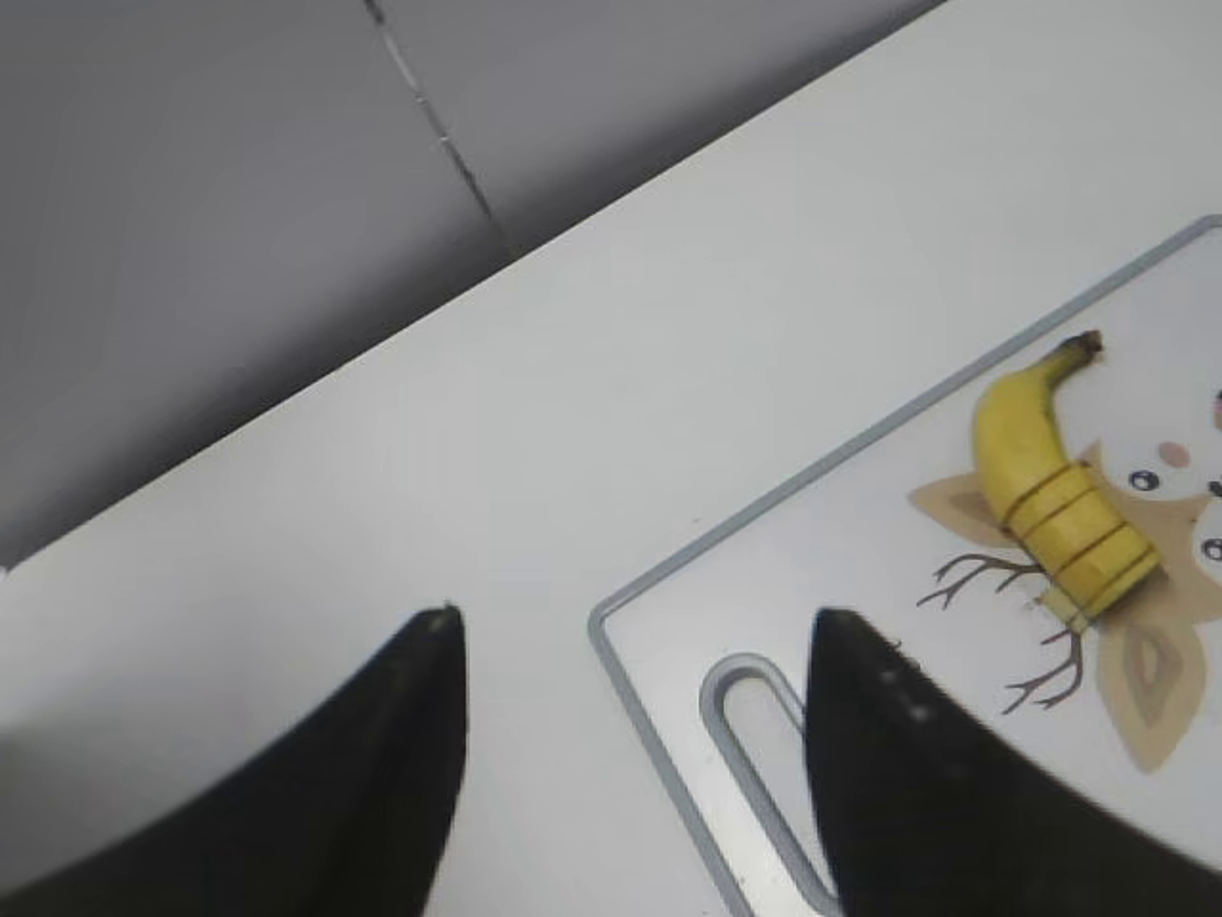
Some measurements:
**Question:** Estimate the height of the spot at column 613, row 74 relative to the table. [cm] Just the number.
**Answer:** 6.0

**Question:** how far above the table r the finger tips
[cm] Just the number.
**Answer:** 29.8

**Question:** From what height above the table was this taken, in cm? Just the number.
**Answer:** 41.2

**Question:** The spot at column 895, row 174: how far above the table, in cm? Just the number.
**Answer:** 0.0

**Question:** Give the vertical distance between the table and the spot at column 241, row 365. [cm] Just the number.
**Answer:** 2.3

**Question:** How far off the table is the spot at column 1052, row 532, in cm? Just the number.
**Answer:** 3.3

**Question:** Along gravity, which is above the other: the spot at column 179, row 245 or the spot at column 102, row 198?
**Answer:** spot at column 102, row 198

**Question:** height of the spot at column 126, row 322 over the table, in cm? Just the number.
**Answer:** 9.3

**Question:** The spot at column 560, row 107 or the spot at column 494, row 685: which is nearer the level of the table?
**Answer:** spot at column 494, row 685

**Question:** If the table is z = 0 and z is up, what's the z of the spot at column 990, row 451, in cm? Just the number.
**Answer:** 3.1

